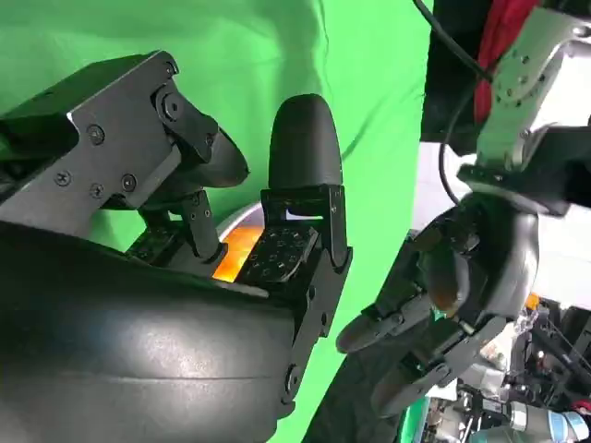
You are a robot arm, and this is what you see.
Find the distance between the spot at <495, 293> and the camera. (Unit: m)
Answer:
The spot at <495, 293> appears at a camera distance of 0.223 m.
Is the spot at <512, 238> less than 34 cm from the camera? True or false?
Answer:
True
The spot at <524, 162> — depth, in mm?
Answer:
The estimated depth of the spot at <524, 162> from the camera is 216 mm.
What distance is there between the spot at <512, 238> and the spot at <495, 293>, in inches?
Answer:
Measured point to point, the spot at <512, 238> and the spot at <495, 293> are 1.4 in apart.
